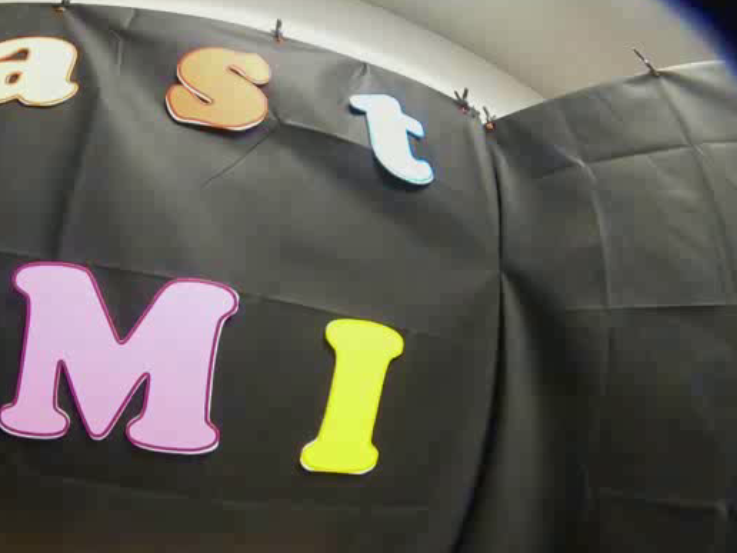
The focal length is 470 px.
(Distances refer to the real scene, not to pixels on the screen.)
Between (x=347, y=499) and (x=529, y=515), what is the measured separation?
44.8 cm

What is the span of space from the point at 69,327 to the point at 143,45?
2.429ft

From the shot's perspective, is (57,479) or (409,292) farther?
(409,292)

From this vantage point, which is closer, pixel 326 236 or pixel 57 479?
pixel 57 479

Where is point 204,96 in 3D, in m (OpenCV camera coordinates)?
(-0.286, -0.435, 0.851)

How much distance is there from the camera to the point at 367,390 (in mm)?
835

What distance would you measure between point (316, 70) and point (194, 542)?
1.183 m

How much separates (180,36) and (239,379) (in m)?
0.882

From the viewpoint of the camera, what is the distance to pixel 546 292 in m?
1.051

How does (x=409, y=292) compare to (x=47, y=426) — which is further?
(x=409, y=292)

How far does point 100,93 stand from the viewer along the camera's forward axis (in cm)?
71.5

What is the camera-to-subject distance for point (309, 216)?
2.824ft

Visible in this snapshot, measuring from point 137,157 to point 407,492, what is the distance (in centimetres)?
89.6

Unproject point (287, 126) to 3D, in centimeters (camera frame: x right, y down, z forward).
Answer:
(-13.6, -35.5, 91.1)

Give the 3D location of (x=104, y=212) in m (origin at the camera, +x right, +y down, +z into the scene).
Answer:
(-0.415, -0.137, 0.659)

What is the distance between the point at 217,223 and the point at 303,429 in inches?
16.98

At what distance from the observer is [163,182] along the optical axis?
0.729 m

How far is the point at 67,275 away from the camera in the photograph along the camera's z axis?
59.6cm

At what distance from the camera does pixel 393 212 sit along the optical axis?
978 millimetres

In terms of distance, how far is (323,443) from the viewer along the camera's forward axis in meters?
0.765

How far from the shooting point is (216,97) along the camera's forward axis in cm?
86.3
